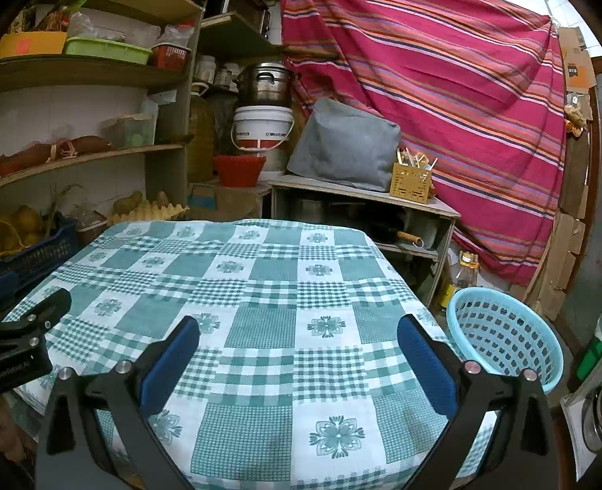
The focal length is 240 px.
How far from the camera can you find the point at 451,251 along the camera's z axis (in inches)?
47.93

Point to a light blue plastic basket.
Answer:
(504, 337)

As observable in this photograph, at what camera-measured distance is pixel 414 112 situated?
96.4 cm

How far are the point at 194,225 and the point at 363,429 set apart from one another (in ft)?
1.823

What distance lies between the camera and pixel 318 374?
222 millimetres

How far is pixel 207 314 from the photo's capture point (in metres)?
0.294

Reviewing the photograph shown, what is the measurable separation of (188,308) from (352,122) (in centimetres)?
89.1

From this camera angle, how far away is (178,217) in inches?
34.21

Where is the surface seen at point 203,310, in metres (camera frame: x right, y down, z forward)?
(-0.133, 0.088, 0.302)

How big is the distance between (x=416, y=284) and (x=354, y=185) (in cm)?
56.5

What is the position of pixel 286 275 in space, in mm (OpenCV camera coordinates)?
(-25, 51, 409)

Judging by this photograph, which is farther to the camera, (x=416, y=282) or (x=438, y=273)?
(x=416, y=282)

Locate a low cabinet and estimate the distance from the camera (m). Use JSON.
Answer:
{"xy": [359, 211], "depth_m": 1.180}

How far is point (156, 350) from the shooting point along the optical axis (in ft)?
0.240

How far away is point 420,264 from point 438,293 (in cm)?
25.0

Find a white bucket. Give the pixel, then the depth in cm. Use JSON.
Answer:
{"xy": [263, 129], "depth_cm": 102.0}

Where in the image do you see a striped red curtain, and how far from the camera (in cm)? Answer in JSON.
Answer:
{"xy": [453, 105], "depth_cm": 91.0}

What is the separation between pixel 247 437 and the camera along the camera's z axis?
0.150m

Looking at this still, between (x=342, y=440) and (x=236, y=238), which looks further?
(x=236, y=238)

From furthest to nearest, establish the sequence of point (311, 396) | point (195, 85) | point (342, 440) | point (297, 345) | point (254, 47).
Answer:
point (254, 47)
point (195, 85)
point (297, 345)
point (311, 396)
point (342, 440)

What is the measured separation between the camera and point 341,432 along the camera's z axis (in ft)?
0.524
